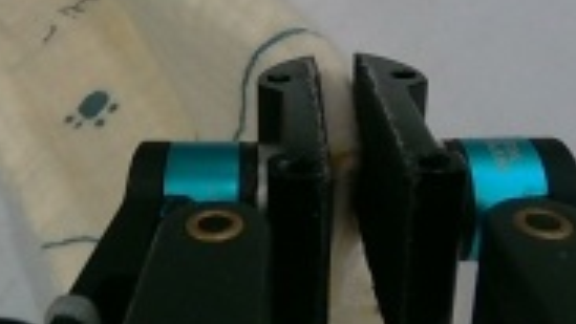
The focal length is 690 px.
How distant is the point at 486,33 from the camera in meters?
0.183

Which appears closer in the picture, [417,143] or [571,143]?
[417,143]

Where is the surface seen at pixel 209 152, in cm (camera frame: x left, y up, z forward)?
(1.0, 0.1, 8.5)

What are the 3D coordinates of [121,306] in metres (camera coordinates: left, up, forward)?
(0.018, -0.015, 0.074)

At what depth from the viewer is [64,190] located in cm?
18.8

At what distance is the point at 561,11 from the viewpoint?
0.592 ft

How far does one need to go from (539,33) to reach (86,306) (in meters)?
0.147

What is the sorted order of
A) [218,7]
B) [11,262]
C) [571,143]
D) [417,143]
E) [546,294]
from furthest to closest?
1. [11,262]
2. [571,143]
3. [218,7]
4. [417,143]
5. [546,294]

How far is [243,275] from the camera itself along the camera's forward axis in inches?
2.46

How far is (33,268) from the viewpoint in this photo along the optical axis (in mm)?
182

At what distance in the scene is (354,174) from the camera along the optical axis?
0.100 meters

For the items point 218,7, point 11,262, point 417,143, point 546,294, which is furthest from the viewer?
point 11,262

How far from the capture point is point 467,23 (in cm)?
18.6

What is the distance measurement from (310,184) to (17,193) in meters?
0.141

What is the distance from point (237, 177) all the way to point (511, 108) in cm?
10.7

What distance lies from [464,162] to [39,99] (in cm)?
16.4

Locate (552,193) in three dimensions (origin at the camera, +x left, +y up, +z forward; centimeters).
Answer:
(-3.1, -0.3, 8.2)

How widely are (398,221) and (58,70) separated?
162mm

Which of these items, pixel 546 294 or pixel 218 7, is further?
pixel 218 7

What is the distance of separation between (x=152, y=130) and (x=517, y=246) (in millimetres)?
140

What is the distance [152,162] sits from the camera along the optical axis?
0.084 metres

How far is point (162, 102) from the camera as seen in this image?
197 mm

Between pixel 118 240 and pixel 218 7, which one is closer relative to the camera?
pixel 118 240
